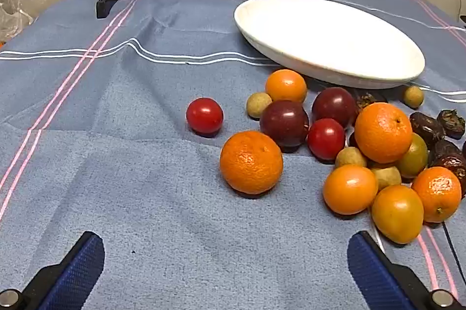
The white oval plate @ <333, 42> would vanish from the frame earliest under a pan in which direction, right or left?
Left.
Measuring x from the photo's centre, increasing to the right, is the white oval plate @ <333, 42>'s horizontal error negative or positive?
Positive.
